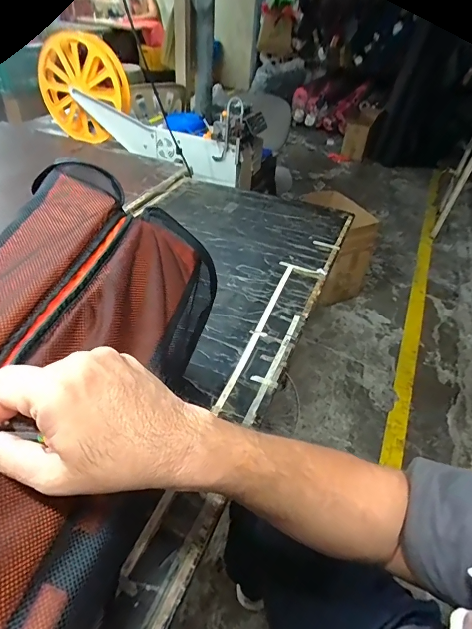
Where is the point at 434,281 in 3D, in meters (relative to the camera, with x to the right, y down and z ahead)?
(1.193, -0.199, 2.247)

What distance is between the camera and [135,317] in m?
0.40

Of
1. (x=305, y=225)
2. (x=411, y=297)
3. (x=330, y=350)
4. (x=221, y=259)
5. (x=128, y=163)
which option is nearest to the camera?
(x=221, y=259)

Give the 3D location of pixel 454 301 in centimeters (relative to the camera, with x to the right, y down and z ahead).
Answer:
(120.6, -7.3, 206.3)

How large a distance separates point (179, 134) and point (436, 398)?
147.6cm

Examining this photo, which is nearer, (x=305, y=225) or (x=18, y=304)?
(x=18, y=304)

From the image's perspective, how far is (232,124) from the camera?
1363 mm

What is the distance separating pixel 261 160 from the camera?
1.68 meters

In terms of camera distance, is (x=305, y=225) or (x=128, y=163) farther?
(x=128, y=163)

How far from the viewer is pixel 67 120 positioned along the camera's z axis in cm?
158.7

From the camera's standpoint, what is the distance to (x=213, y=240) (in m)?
1.04

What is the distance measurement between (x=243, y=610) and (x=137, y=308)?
3.381 feet

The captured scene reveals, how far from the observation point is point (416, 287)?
220.1cm

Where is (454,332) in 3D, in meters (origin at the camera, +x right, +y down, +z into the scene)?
(1.079, 0.088, 1.850)

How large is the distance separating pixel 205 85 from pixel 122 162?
158.6 cm

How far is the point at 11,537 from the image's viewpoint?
27.3 cm

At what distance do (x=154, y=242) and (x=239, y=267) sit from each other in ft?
1.58

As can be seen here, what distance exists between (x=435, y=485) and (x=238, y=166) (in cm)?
134.3

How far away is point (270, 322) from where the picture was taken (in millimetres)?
798

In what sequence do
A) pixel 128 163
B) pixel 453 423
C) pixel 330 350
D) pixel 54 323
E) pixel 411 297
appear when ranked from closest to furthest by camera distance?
pixel 54 323
pixel 128 163
pixel 453 423
pixel 330 350
pixel 411 297

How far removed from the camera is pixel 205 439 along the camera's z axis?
9.80 inches

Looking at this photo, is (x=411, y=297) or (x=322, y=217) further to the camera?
(x=411, y=297)

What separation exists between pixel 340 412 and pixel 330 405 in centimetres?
4.7
